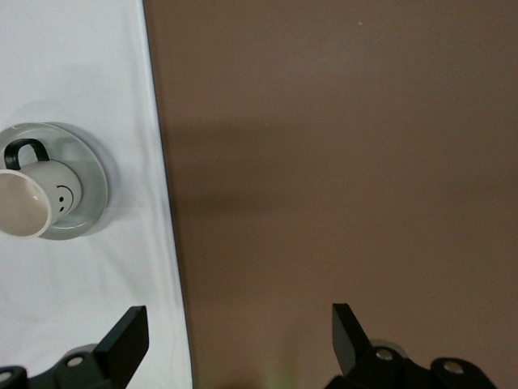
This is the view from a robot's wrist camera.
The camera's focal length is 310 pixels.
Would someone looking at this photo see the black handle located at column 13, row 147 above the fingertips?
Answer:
Yes
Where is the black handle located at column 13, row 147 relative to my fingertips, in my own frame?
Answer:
0.309 m left, 0.093 m up and 0.255 m forward
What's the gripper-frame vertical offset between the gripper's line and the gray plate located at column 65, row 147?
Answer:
0.096 m up
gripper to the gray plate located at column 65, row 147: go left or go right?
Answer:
Left
